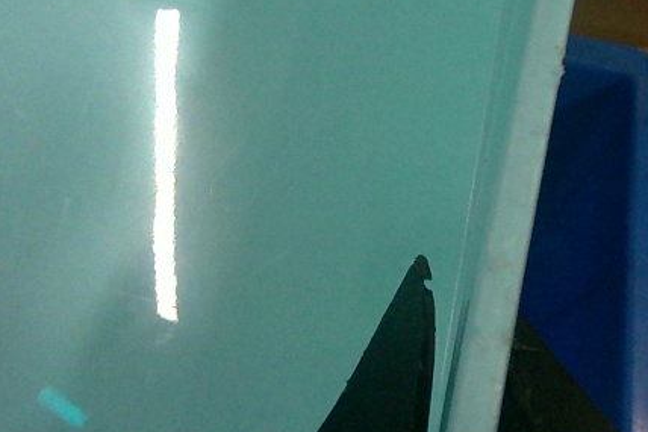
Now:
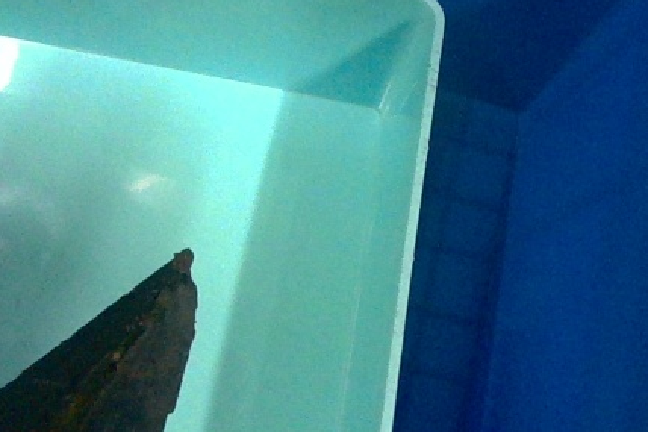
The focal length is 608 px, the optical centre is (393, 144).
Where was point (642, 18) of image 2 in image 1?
[594, 159]
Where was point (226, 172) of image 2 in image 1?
hidden
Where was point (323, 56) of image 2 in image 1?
hidden
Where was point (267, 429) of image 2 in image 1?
out of view
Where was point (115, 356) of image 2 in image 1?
on the gripper
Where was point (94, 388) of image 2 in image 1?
on the gripper
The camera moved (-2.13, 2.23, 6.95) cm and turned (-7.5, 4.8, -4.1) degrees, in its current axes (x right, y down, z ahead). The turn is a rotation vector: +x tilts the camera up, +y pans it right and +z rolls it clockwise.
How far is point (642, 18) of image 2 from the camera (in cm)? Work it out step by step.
Same point in image 1: (594, 159)
Lens distortion: small
Corrected for the turn = (594, 159) rotated by (7.5, -4.8, 4.1) degrees = (541, 92)
Parallax in x = 541 - 642 = -101 px
Pixels from centre = 541 - 393 = 148 px
Depth = (focal length * move right - pixels from centre * move ahead) / parallax = (608 * (-2.13) - 148 * 6.95) / (-101) = (-1295.04 - 1028.6) / (-101) = -2323.64 / (-101) = 23.0 cm
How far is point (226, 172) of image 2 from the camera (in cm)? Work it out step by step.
Same point in image 1: hidden, so can't triangulate
Depth by eye: about 30.9 cm
